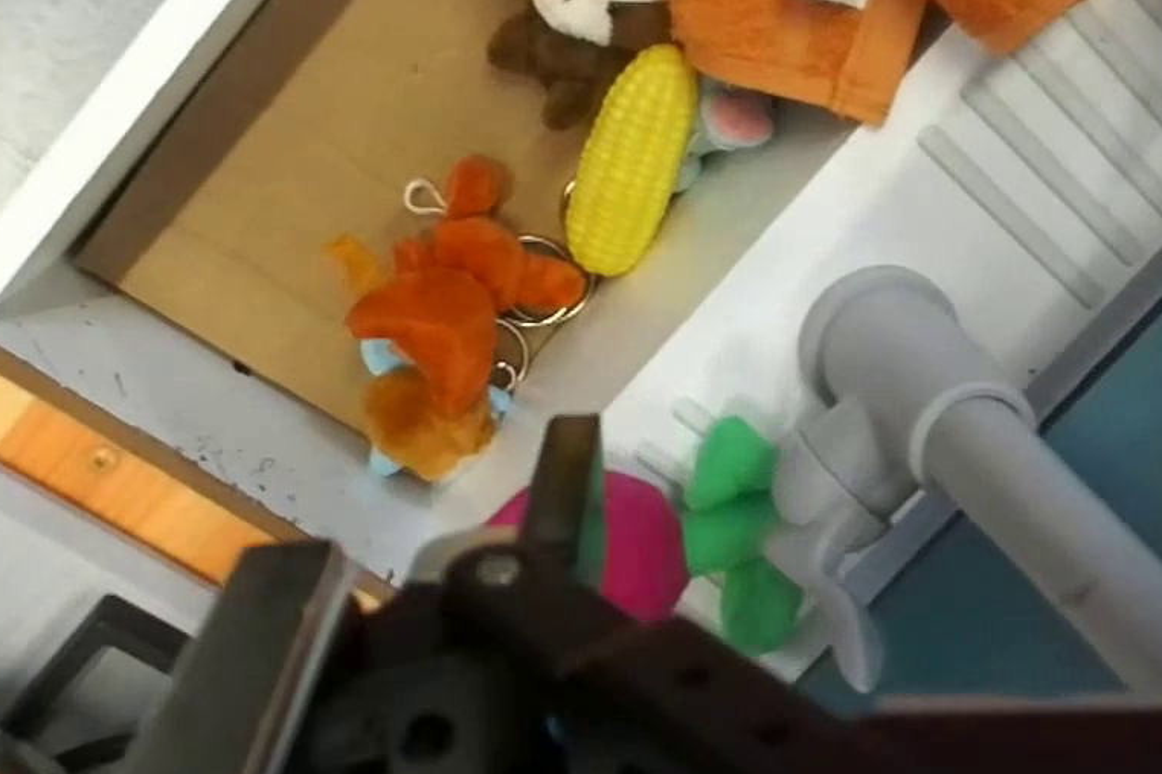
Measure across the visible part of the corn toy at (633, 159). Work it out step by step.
Real size ≈ 3.4 cm
Edges: (584, 143), (680, 176)
Apparent size = √((680 − 584)² + (176 − 143)²) = 102 px
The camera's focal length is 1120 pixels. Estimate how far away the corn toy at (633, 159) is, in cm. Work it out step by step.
Distance from the camera = focal length × real size ÷ apparent size = 1120 × 3.4 ÷ 102 = 37.3 cm
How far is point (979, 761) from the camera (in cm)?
8.9
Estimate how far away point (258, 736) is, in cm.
8.6
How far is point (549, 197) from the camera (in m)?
0.40
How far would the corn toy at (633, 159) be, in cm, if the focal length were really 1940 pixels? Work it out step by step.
Distance from the camera = focal length × real size ÷ apparent size = 1940 × 3.4 ÷ 102 = 64.7 cm
